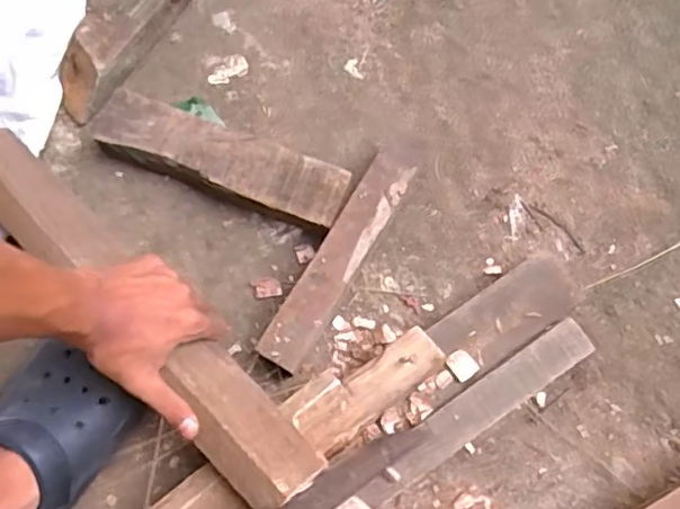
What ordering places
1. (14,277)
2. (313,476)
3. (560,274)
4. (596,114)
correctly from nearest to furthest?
(14,277) → (313,476) → (560,274) → (596,114)

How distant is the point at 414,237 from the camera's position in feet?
2.19

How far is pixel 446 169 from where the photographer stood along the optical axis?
687mm

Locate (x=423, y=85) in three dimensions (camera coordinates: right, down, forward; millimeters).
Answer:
(90, -181, 705)

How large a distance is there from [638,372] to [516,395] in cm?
14.6

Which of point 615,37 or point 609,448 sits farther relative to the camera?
point 615,37

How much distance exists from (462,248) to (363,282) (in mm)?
107

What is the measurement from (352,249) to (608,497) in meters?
0.33

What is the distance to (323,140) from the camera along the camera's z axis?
689mm

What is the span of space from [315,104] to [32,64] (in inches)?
11.51

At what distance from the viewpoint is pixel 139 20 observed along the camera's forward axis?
68.6 cm

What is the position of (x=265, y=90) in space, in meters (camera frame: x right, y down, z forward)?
(-0.080, -0.174, 0.702)

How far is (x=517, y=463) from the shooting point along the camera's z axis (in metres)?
0.61

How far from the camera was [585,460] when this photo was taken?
0.61m

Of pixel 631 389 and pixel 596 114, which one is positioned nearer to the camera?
pixel 631 389

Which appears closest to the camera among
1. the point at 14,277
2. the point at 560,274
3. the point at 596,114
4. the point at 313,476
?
the point at 14,277

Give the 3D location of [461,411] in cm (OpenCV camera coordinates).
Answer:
(10.5, 13.6, 57.3)

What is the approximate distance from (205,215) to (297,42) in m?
0.22

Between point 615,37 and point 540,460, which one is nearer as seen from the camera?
point 540,460

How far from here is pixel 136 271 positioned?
20.97 inches

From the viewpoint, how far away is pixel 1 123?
674 mm

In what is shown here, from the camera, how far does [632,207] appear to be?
26.40 inches

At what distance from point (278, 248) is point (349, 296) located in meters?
0.09
